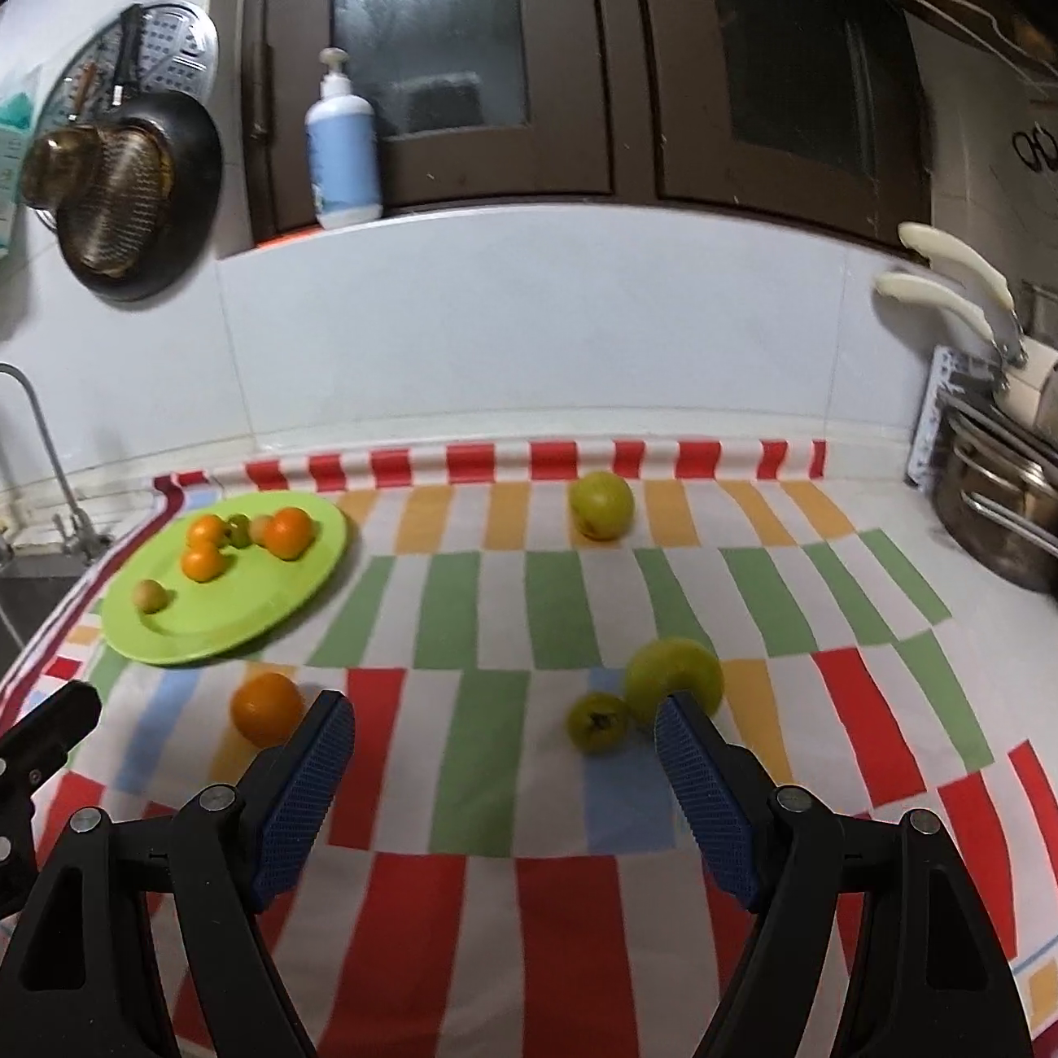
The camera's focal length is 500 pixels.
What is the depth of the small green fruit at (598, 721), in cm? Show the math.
Actual size ≈ 2.9 cm
Endpoints: (570, 736), (626, 708)
Apparent size = √((626 − 570)² + (736 − 708)²) = 63 px
Depth = focal length × actual size ÷ apparent size = 500 × 2.9 ÷ 63 = 23.0 cm
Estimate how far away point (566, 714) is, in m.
0.250
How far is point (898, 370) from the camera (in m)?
0.386
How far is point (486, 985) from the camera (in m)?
0.139
